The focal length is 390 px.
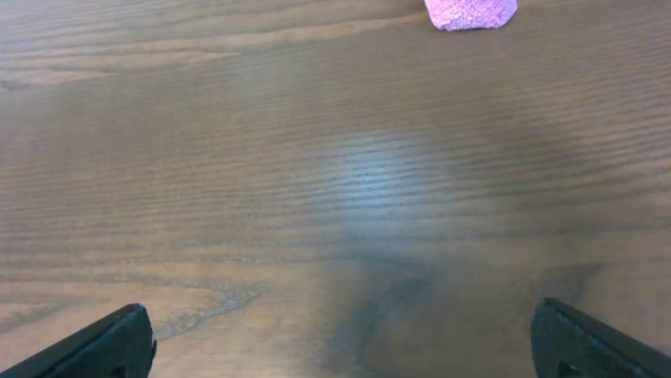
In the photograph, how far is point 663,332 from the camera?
16.1 centimetres

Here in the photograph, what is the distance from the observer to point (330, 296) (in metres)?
0.190

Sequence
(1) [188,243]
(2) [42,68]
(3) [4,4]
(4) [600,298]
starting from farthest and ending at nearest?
1. (3) [4,4]
2. (2) [42,68]
3. (1) [188,243]
4. (4) [600,298]

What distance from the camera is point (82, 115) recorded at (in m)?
0.283

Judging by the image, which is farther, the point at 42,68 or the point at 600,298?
the point at 42,68

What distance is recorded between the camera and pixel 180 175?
0.789 feet

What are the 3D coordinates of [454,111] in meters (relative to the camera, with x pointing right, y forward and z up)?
(0.071, 0.233, 0.046)

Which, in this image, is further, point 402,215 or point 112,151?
point 112,151

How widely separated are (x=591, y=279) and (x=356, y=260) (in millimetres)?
107

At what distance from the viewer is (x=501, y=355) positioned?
0.166m

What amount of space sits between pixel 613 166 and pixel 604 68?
0.070 meters

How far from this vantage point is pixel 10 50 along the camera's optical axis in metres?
0.340

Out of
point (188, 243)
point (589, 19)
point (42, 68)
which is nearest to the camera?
point (188, 243)

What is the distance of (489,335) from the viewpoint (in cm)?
17.1

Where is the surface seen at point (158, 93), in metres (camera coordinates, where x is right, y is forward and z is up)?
(-0.128, 0.281, 0.069)

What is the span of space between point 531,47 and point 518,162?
0.089 metres

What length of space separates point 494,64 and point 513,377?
0.590 feet

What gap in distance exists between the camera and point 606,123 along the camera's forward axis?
213 mm

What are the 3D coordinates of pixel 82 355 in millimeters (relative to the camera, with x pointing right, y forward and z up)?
(-48, 73, -32)

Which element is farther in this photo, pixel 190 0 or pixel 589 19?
pixel 190 0

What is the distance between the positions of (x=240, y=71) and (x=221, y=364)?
0.630 ft

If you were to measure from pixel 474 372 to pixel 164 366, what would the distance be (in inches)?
5.59

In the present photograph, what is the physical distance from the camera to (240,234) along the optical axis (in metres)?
0.214
